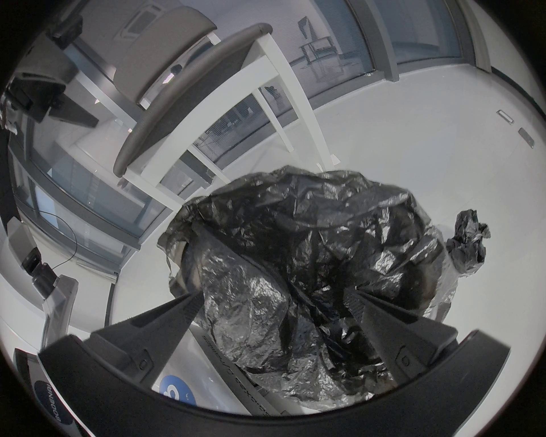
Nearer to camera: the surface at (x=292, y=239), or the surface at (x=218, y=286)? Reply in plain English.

Measured from the camera, the closer of the surface at (x=292, y=239) and the surface at (x=218, y=286) is the surface at (x=218, y=286).

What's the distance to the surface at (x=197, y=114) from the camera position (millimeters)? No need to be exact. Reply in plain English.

The camera is separated from the surface at (x=197, y=114) by 193 millimetres.

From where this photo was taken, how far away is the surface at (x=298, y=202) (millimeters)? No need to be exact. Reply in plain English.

The distance between the camera and the surface at (x=298, y=202) comes out to 148 millimetres.

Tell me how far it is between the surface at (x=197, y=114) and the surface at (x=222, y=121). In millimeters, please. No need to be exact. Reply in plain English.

The actual distance between the surface at (x=197, y=114) and the surface at (x=222, y=121) is close to 811 millimetres.

